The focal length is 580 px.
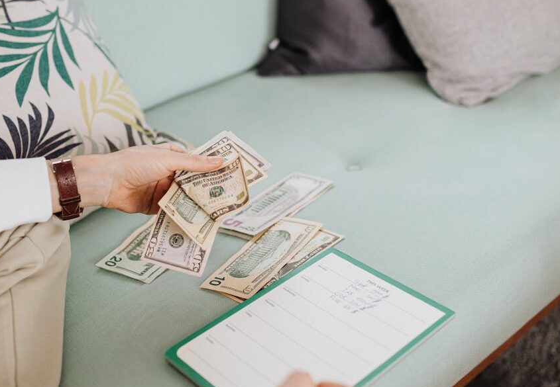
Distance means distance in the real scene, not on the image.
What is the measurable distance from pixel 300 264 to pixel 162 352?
29 centimetres

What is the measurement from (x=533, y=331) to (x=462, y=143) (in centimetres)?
59

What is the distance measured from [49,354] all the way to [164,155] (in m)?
0.37

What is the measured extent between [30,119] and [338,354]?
0.72 meters

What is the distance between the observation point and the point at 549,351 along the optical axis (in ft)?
4.96

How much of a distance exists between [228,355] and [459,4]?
115 cm

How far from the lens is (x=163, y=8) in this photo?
1.58 meters

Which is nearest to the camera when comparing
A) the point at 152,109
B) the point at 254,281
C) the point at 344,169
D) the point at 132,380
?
the point at 132,380

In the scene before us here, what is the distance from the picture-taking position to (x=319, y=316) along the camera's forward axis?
3.03 ft

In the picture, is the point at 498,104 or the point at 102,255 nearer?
the point at 102,255

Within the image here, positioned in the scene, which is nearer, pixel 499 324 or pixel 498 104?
pixel 499 324

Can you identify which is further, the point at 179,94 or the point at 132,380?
the point at 179,94

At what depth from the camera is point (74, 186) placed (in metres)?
0.99

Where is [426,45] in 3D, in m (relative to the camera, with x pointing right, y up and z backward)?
(0.41, 0.41, -1.62)

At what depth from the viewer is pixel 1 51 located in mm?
1120

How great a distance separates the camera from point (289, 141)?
1.47 m

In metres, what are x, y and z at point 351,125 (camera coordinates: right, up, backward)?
(0.19, 0.18, -1.53)

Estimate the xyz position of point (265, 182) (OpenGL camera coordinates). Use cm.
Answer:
(-3, 3, -132)

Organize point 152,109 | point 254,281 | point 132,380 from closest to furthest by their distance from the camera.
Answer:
point 132,380
point 254,281
point 152,109

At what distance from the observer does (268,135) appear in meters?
1.50

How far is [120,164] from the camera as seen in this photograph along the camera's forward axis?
102cm

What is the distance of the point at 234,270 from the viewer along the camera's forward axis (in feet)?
3.48

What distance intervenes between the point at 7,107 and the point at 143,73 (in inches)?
21.6
